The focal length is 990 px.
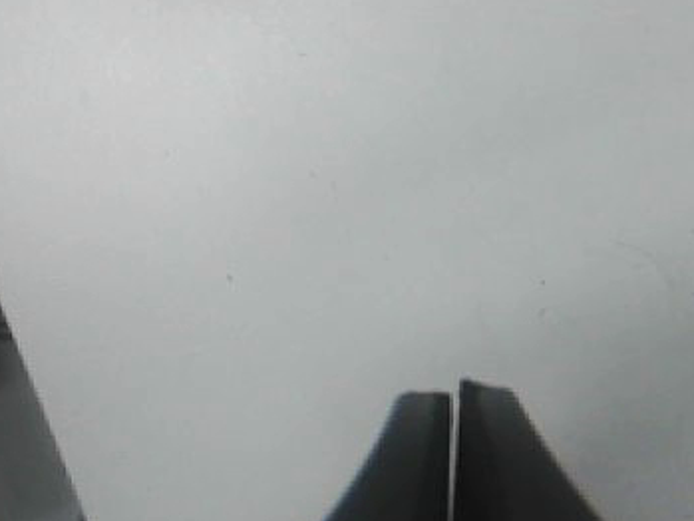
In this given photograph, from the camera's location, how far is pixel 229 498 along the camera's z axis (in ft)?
0.89

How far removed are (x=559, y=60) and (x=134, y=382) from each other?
0.461 feet

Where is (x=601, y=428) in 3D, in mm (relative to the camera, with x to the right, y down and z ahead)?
(68, 45, 263)

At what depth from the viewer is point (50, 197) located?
0.877 feet

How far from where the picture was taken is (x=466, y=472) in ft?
0.33

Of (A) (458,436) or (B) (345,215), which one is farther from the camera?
(B) (345,215)

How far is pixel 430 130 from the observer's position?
10.19 inches

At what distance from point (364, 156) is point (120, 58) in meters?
0.07

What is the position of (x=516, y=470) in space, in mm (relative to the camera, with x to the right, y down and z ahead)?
(16, 20, 95)

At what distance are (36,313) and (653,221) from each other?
16.4 cm

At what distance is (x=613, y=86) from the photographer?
10.04 inches

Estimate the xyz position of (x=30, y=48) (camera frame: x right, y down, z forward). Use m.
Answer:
(-0.081, -0.055, 0.265)

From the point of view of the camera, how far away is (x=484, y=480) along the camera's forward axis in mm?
94

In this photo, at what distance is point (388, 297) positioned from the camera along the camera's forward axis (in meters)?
0.26

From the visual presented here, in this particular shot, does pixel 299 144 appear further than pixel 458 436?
Yes

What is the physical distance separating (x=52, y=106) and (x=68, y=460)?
9.2 cm

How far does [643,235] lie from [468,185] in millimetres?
49

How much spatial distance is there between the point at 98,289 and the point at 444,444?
7.22 inches

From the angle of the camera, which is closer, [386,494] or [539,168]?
[386,494]

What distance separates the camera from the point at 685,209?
0.843ft

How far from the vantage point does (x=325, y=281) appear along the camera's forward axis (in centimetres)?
26.4
